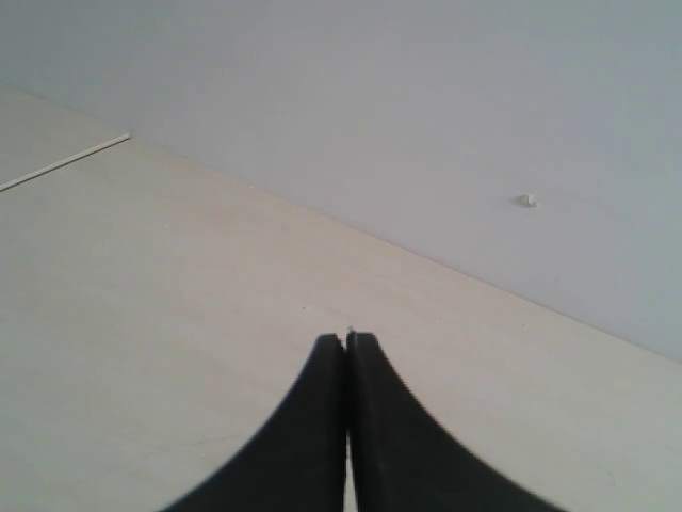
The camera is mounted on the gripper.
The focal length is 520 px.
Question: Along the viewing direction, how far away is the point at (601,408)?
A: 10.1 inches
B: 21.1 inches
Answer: B

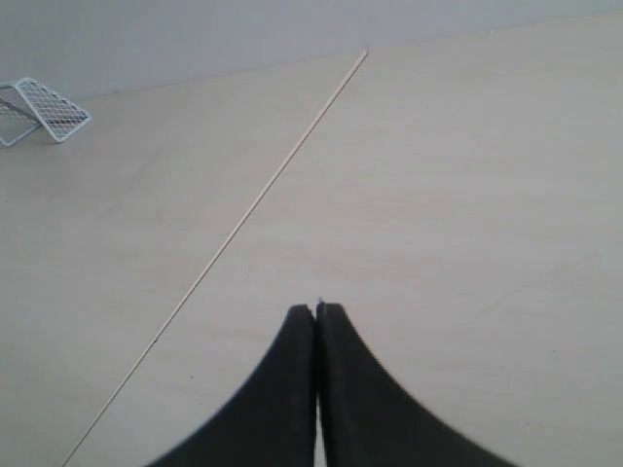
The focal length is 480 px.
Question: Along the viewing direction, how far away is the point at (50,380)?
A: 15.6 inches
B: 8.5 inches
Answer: A

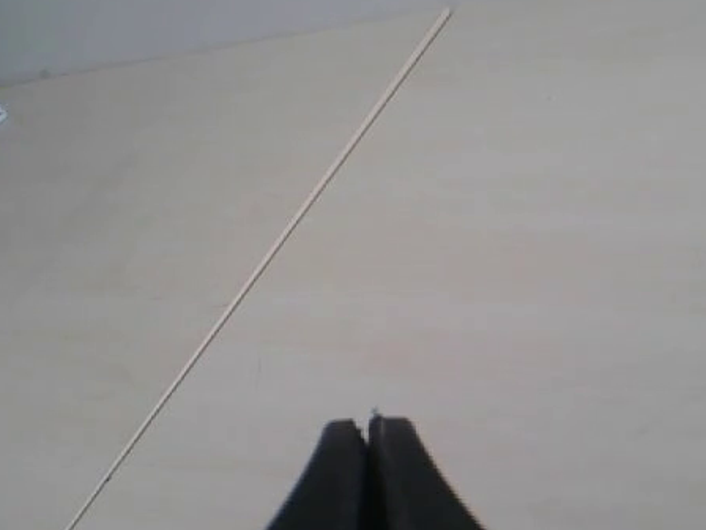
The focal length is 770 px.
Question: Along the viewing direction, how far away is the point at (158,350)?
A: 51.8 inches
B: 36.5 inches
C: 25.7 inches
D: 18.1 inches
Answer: D

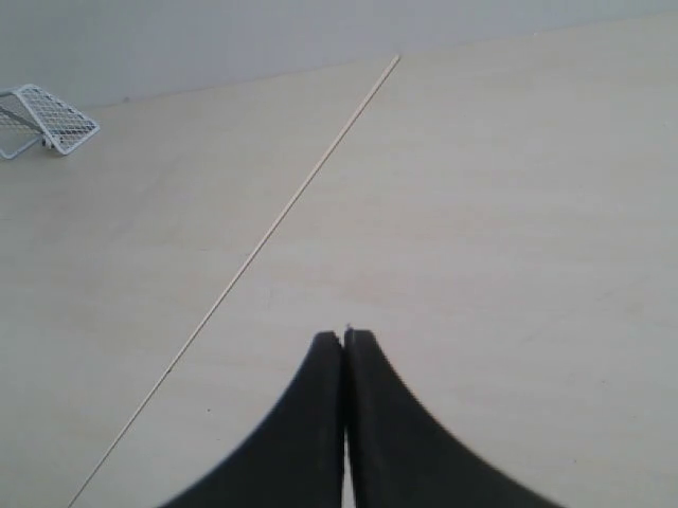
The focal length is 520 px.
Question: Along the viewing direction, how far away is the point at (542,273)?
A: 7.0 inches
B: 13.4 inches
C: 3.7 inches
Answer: B

